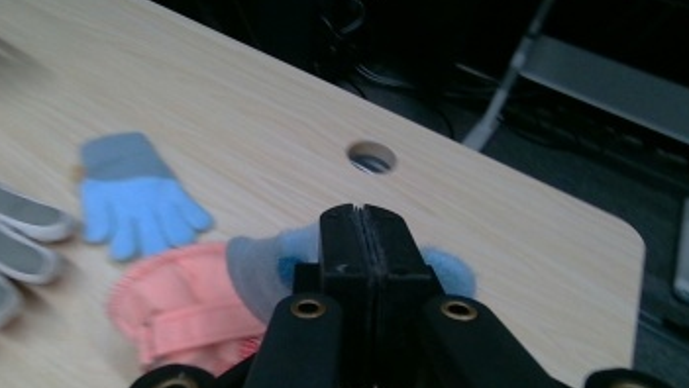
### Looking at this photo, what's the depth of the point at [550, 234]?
379 mm

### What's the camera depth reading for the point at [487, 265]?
342 mm

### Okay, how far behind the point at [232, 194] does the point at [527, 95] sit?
1556 mm

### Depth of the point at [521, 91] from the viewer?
1905 mm

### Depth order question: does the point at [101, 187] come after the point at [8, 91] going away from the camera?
No

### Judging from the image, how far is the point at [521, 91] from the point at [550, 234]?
1701 mm

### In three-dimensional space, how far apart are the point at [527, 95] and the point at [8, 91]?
1901 mm

